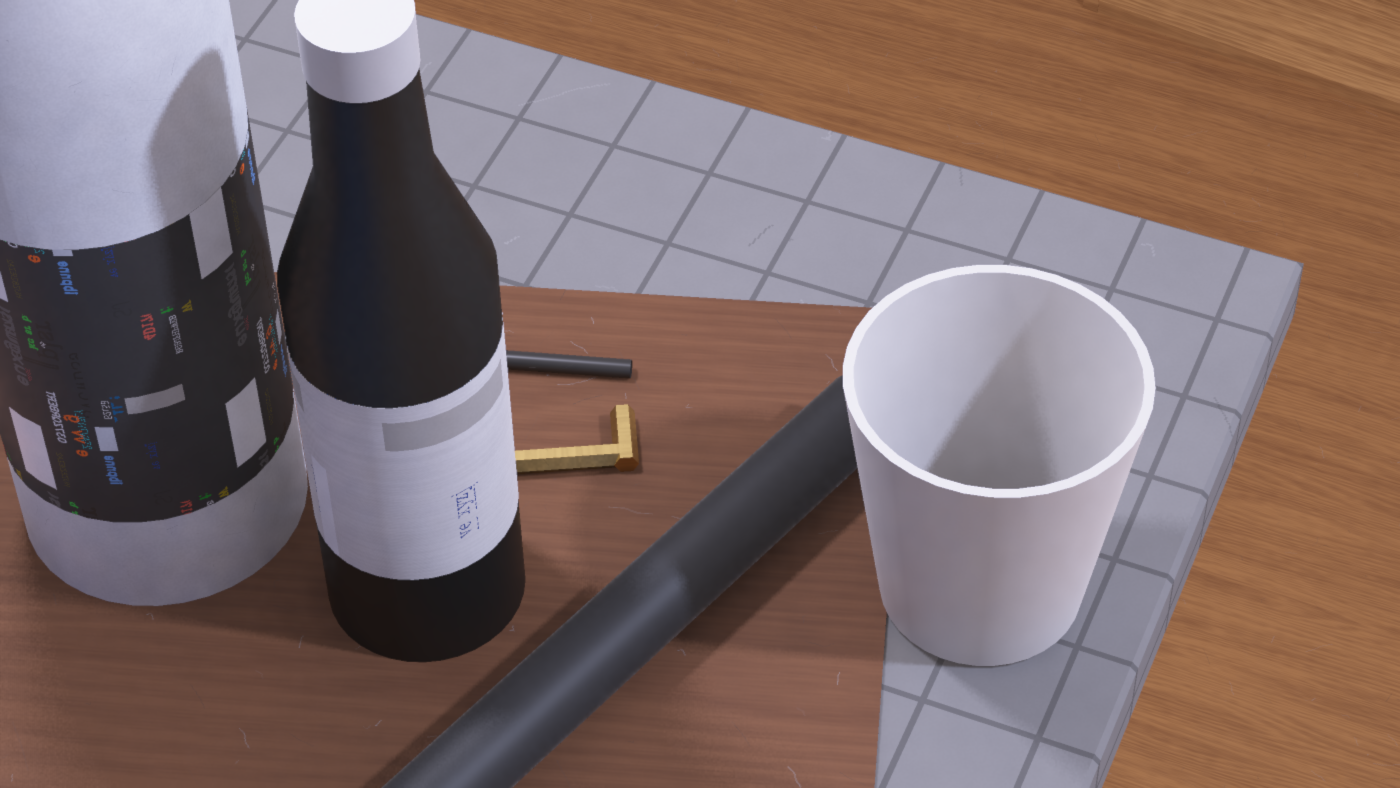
- camera range to the cup at 992,421: 952 mm.
- camera range to the surface at 465,69: 1115 mm.
- camera range to the hex key at 588,455: 986 mm.
- camera range to the bottle at 397,353: 840 mm.
- camera range to the surface at 627,746: 921 mm.
